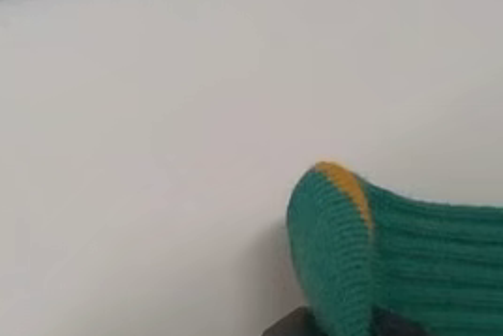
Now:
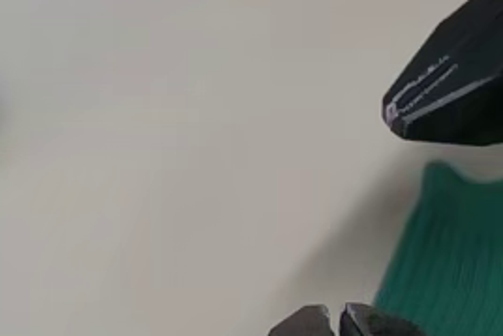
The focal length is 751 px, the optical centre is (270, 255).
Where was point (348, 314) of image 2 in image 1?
on the gripper
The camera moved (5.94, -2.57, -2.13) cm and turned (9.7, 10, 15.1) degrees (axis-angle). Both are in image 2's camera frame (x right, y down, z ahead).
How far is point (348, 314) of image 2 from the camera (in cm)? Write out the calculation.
Match in image 1: it moves with the camera, so can't triangulate
Depth by eye ≈ 8.9 cm
